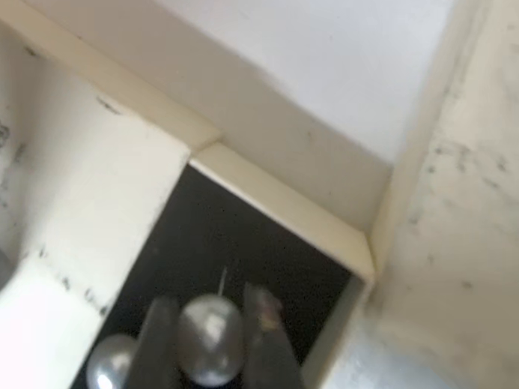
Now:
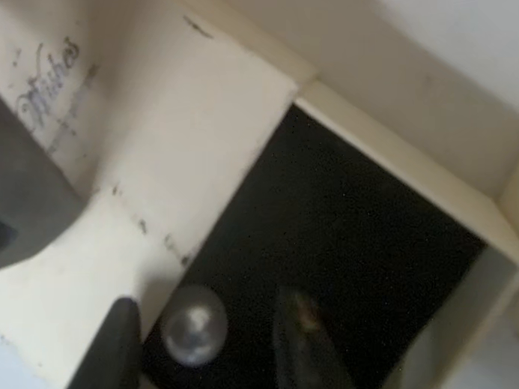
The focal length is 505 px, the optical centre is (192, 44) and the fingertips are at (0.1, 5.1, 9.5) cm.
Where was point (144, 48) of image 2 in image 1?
[63, 127]
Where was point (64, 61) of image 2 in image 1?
out of view
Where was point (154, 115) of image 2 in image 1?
[73, 184]
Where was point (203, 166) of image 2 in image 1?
[115, 225]
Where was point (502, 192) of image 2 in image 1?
[371, 225]
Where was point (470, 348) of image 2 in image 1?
[338, 354]
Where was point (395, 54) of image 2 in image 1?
[282, 115]
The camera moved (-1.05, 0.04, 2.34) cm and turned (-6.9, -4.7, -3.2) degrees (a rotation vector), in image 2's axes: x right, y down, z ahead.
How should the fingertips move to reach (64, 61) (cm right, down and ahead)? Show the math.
Same point in image 1: out of view, so can't triangulate
Estimated depth ≈ 10.1 cm
Right of the camera = (x - centre x) · depth / focal length = (64 - 192) · 10.1 / 505 = -2.6 cm
Down from the camera = (y - centre y) · depth / focal length = (61 - 44) · 10.1 / 505 = 0.3 cm
Offset = (right, down, depth) - fingertips = (-2.6, 0.3, 10.1) - (0.1, 5.1, 9.5) = (-2.7, -4.8, 0.6) cm
Between the fingers? no
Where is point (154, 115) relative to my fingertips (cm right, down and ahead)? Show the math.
Same point in image 1: (73, 184)
Lens distortion: small
With the camera's turn undone = (73, 184) rotated by (6.9, 4.7, 3.2) degrees = (113, 113)
Shift in x = 113 - 154 = -41 px
Pixels from centre = 113 - 192 = -79 px
Depth = (focal length · move right - pixels from centre · move ahead) / shift = (505 · (-1.05) - (-79) · 2.34) / (-41) = (-530.25 - (-184.86)) / (-41) = -345.39 / (-41) = 8.4 cm
Right of the camera = (x - centre x) · depth / focal length = (154 - 192) · 8.4 / 505 = -0.6 cm
Down from the camera = (y - centre y) · depth / focal length = (115 - 44) · 8.4 / 505 = 1.2 cm
Offset = (right, down, depth) - fingertips = (-0.6, 1.2, 8.4) - (0.1, 5.1, 9.5) = (-0.7, -3.9, -1.1) cm
Between the fingers? no
